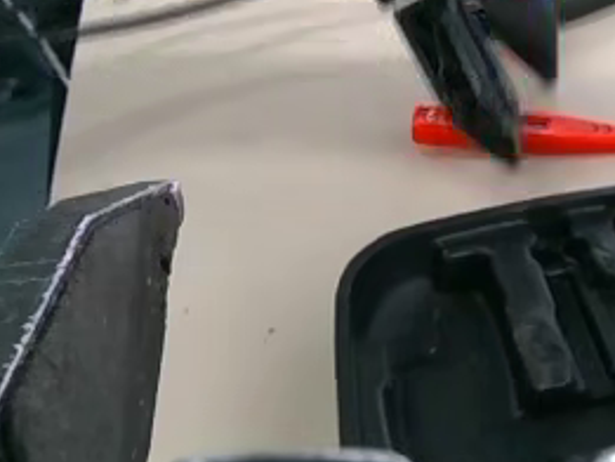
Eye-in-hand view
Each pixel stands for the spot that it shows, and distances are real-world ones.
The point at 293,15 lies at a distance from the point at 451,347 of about 22.7 centimetres.
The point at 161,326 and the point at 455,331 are 20.6 centimetres apart.
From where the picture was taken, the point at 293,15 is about 46.0 centimetres away.
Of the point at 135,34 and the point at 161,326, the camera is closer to the point at 161,326.
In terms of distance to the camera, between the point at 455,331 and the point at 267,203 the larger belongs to the point at 267,203.
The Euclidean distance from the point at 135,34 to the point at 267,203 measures 14.9 centimetres.
